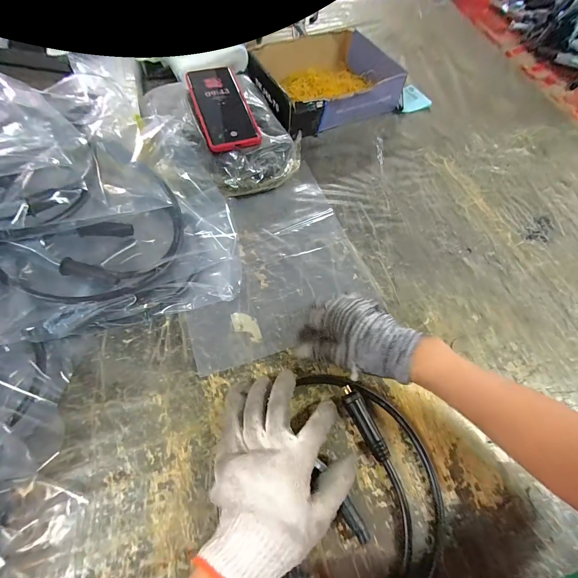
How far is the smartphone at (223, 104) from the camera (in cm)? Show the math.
Edges: (205, 69), (238, 150)
Physical size parallel to the image plane ≈ 13.4 cm
Size in pixels = sqrt((238 - 205)^2 + (150 - 69)^2) = 87 px
Focal length ≈ 300 px
Depth = focal length * physical size / size in pixels = 300 * 13.4 / 87 = 46.2 cm
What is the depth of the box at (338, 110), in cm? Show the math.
Edges: (270, 108), (404, 68)
Physical size parallel to the image plane ≈ 27.3 cm
Size in pixels = sqrt((404 - 270)^2 + (108 - 68)^2) = 140 px
Depth = focal length * physical size / size in pixels = 300 * 27.3 / 140 = 58.5 cm
